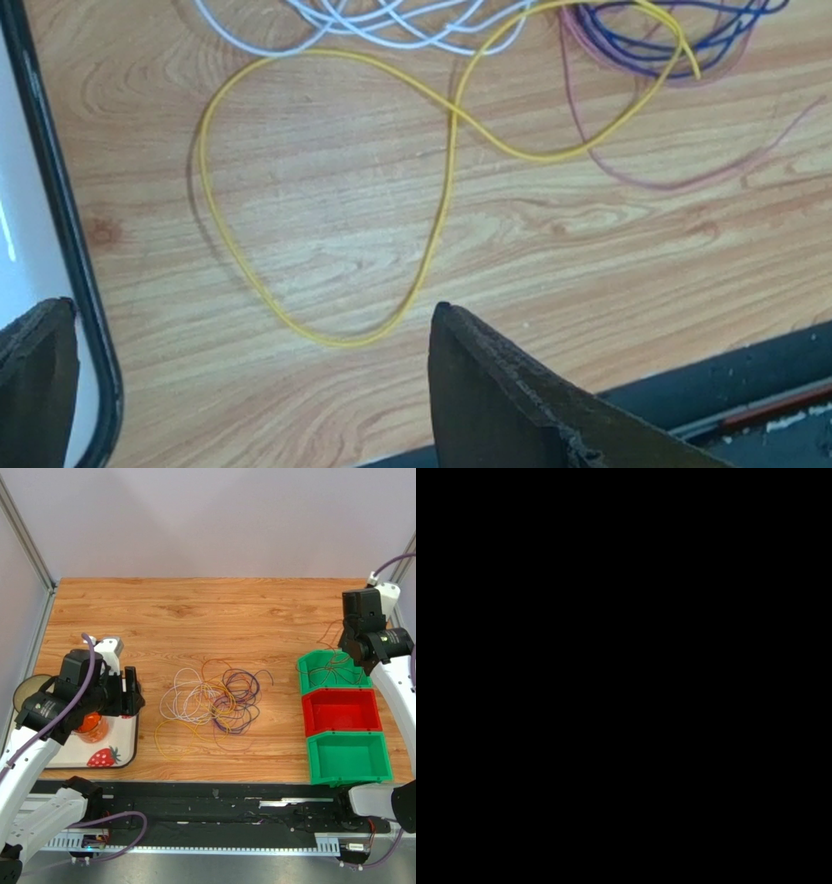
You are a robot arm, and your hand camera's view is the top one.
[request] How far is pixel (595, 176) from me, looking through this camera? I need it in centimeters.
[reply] 39.8cm
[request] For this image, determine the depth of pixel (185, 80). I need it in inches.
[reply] 12.6in
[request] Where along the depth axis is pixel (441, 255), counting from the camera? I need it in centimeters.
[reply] 37.4cm
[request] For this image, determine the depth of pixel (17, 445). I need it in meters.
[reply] 0.103m
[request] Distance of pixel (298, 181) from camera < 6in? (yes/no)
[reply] No
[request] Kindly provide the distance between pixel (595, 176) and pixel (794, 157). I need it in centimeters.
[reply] 10.1cm
